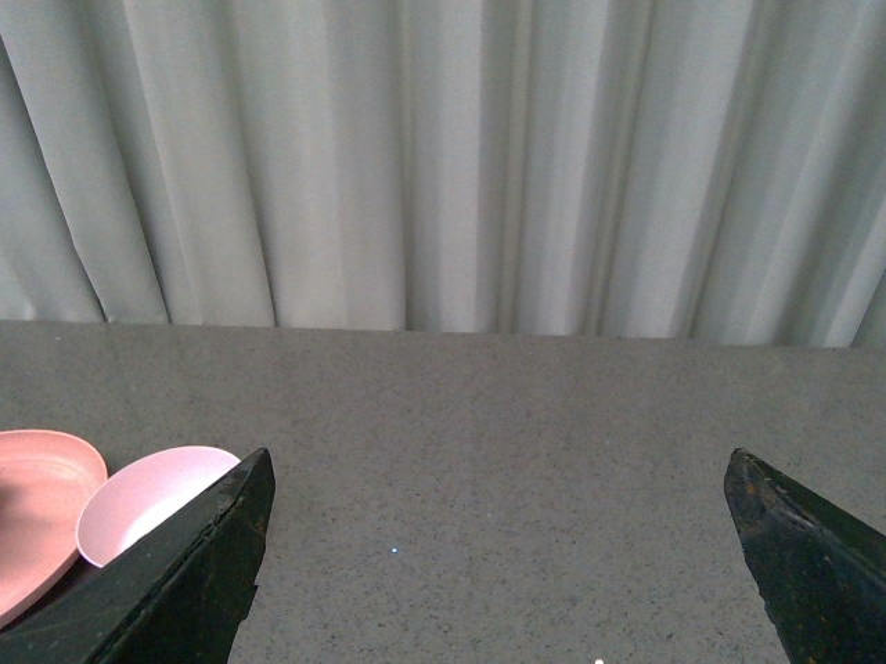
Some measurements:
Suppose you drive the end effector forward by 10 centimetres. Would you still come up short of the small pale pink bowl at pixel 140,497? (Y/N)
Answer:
Y
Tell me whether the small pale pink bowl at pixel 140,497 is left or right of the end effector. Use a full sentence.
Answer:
With respect to the fingers, the small pale pink bowl at pixel 140,497 is located on the left.
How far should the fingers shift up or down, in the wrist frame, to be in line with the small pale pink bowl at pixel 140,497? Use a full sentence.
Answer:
Measured in the wrist cam image, the small pale pink bowl at pixel 140,497's vertical distance from the end effector's aim line is 26.3 centimetres down.
